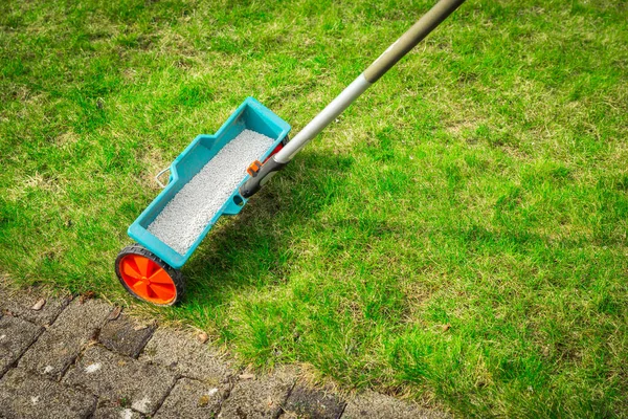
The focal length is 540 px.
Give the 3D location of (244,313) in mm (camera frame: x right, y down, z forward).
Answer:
(-375, 561, 2895)

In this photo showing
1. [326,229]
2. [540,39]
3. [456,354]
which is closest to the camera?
[456,354]

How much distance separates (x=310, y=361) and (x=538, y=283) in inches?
52.0

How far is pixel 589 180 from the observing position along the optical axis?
3457mm

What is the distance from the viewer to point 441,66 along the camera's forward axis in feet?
14.2

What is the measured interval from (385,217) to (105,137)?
2.20 m

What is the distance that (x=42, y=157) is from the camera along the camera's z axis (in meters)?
3.91

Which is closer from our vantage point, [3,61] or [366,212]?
[366,212]

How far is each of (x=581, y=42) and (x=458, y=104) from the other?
1.33 meters

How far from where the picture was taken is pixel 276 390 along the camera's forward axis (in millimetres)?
2635

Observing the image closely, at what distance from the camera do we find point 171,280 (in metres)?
2.83

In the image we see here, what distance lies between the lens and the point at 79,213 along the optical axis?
351 cm

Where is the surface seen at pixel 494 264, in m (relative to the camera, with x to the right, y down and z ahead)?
(1.02, 0.31, 3.04)

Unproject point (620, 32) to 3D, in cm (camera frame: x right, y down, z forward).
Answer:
(257, -148, 452)

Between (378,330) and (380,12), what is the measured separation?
3.25 meters

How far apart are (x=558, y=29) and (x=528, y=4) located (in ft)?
1.34

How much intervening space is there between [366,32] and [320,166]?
168 cm

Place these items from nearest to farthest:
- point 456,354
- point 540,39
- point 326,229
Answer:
point 456,354 < point 326,229 < point 540,39

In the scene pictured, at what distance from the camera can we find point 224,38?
4762 millimetres

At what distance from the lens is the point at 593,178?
3.46 meters

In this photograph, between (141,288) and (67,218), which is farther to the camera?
(67,218)

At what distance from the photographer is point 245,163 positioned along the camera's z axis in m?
3.35

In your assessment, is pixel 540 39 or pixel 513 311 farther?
pixel 540 39
